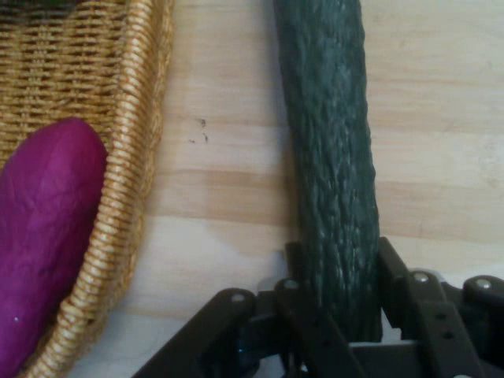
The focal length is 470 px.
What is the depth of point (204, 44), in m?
0.242
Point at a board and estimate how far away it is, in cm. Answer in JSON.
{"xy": [220, 198], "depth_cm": 22.7}
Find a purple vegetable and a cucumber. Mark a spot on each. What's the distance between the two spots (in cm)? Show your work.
Purple vegetable: pixel (47, 228), depth ~ 18.6 cm
Cucumber: pixel (330, 157), depth ~ 17.0 cm
Gap in the image plane ~ 11.1 cm
Depth gap = 18.6 - 17.0 = 1.6 cm
Distance = sqrt(gap in the image plane**2 + depth gap**2) = sqrt(11.1**2 + 1.6**2) = 11.2 cm
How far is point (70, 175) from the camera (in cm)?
19.4
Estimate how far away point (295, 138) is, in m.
0.178
